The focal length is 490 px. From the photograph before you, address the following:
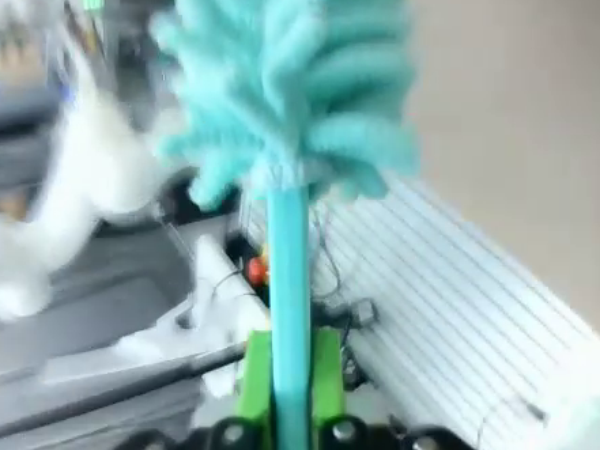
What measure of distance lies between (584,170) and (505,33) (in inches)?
5.37

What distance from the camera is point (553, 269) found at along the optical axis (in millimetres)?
399

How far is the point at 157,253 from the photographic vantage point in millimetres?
4277

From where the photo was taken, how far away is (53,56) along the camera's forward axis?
2772 millimetres

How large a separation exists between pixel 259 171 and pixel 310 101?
2.2cm

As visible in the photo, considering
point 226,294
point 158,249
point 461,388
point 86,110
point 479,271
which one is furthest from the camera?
point 158,249

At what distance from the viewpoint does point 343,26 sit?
11.7 cm

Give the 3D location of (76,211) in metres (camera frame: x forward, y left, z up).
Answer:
(0.830, 0.405, 0.026)

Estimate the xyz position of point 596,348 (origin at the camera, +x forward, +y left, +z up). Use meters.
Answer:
(0.496, -0.352, -0.144)

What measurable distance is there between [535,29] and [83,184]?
2.401 feet

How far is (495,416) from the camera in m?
0.66

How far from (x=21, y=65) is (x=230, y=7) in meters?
3.30

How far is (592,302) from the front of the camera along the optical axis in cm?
37.1

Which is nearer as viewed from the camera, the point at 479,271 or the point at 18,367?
the point at 479,271

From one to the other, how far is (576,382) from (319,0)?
59.0 centimetres

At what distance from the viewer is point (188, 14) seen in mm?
123

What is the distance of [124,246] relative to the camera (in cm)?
436.3

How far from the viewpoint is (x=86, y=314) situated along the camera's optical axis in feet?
12.20

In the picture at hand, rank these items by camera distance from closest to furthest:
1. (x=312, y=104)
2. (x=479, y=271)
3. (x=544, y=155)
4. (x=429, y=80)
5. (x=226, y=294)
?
1. (x=312, y=104)
2. (x=544, y=155)
3. (x=429, y=80)
4. (x=479, y=271)
5. (x=226, y=294)

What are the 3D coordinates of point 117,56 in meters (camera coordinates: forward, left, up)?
(2.162, 0.872, 0.816)

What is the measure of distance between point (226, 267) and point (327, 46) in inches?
40.42

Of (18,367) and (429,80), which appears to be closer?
(429,80)

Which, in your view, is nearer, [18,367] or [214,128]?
[214,128]
